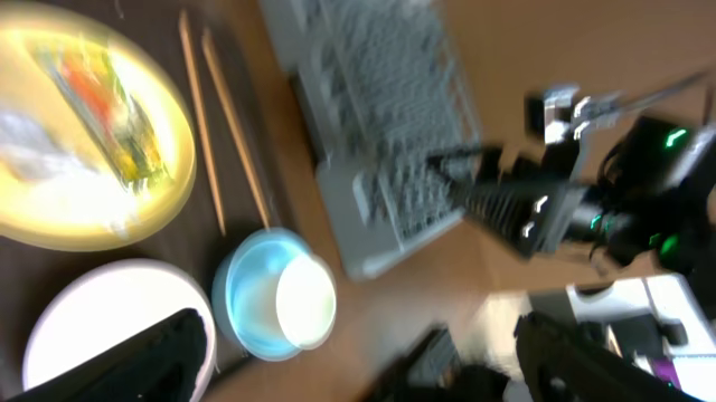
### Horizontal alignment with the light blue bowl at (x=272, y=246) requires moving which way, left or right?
left

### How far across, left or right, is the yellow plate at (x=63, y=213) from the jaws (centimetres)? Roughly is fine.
23 centimetres left

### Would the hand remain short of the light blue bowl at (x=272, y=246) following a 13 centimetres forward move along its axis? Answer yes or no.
yes

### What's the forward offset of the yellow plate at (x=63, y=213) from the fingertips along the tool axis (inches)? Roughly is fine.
7 inches

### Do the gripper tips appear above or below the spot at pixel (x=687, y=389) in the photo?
above

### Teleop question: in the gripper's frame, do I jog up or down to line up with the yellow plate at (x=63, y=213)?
down

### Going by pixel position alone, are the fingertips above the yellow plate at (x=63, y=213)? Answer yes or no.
no

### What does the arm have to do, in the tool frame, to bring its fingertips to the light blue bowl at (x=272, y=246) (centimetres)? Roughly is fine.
9 centimetres left; 14 centimetres down; 26 centimetres forward

